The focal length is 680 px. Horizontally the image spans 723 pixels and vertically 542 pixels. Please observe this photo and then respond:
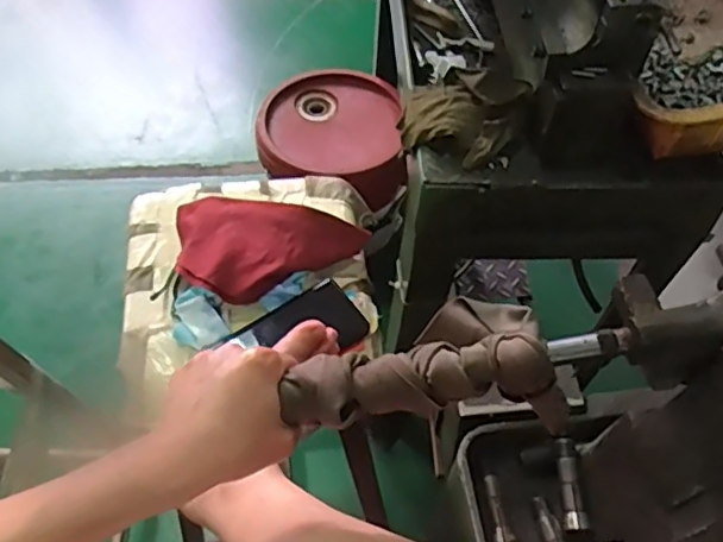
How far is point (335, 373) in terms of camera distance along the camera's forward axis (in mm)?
402

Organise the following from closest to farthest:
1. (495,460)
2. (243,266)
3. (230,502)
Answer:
(230,502) < (495,460) < (243,266)

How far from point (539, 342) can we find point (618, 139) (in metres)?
0.499

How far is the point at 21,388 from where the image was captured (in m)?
0.823

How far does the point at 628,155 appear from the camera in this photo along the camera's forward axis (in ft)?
2.703

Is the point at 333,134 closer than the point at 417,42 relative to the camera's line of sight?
No

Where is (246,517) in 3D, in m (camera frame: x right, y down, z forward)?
(-0.085, 0.183, 0.507)

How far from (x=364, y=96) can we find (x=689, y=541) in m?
1.074

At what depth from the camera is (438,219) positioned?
798mm

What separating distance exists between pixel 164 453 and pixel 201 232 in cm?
38.4

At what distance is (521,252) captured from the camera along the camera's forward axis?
89.2 cm

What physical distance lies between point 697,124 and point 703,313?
1.313 ft

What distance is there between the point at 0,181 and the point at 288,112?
0.853 metres

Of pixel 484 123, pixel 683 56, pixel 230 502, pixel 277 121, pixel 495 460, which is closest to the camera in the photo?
pixel 230 502

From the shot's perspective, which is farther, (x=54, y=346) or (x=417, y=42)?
(x=54, y=346)

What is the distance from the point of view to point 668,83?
87.7cm

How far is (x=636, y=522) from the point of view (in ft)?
1.657

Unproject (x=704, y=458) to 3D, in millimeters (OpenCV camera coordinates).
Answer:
(218, 119, 433)

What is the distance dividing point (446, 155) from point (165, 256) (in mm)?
333

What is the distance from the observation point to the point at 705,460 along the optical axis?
0.432 metres

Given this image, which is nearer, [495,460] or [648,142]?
[495,460]

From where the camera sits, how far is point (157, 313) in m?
0.686

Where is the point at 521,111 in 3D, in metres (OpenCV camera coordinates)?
(0.183, -0.183, 0.779)
